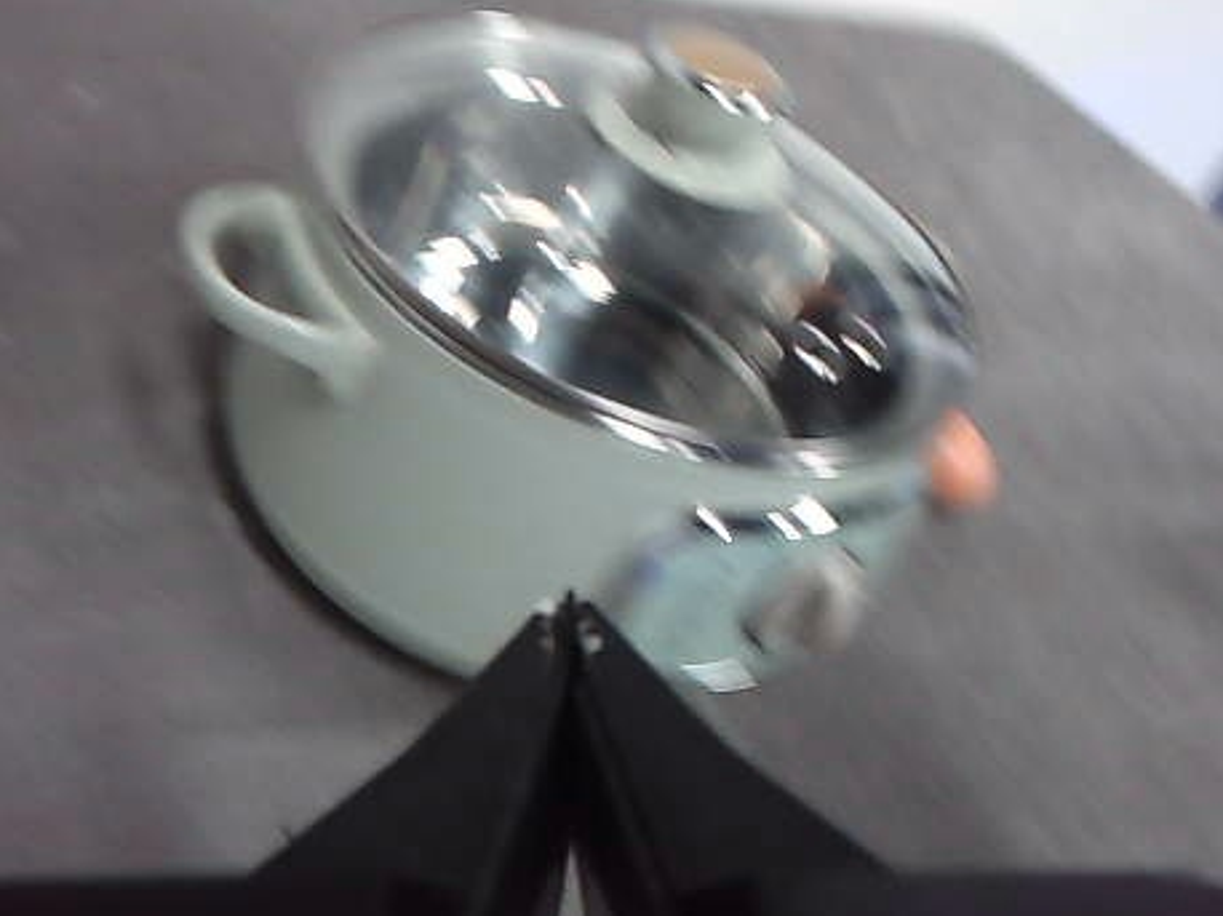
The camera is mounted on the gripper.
> What's the minimum gripper opening that fits around the pot at <663, 444> (cm)? Leave out the unit.
24.5
> From this vantage point, how far off is the pot at <663, 444> (cm)? Leave out the unit.
32.1
